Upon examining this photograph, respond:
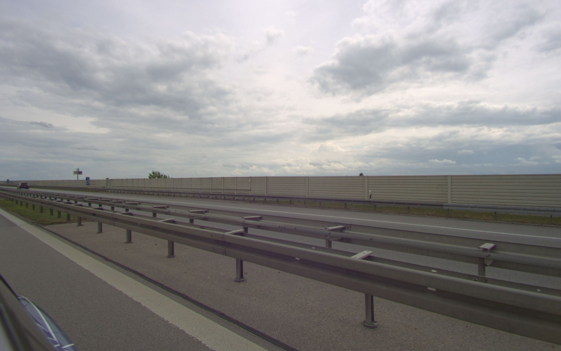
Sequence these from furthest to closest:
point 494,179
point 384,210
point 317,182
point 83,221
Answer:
point 317,182, point 384,210, point 494,179, point 83,221

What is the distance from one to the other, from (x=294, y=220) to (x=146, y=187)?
3430cm

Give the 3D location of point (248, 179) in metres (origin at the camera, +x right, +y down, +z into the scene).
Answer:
(-2.98, 0.34, 26.92)

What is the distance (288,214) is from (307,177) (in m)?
8.49

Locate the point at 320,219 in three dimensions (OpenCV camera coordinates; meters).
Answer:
(1.82, 1.93, 13.23)

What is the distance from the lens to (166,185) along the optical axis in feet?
121

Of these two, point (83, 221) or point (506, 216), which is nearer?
point (83, 221)

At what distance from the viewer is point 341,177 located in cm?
2131

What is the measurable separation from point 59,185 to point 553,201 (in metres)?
91.0

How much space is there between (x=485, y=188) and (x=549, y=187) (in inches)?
96.9

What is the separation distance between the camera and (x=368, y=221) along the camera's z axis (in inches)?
500

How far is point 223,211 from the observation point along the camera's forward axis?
16.5 metres

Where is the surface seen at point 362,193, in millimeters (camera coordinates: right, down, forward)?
(5660, 1177, 20253)

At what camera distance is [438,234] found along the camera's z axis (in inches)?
365

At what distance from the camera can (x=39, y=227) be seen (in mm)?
9241

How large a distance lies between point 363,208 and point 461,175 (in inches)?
228

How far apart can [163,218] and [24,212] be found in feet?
27.6

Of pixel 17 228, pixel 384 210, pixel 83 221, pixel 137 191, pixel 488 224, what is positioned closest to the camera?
pixel 17 228

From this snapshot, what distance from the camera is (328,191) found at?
22.1 meters

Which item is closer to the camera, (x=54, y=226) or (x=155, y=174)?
(x=54, y=226)

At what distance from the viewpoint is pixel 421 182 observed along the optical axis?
58.3 feet

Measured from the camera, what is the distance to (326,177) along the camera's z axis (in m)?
22.2

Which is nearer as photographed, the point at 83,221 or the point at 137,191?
the point at 83,221
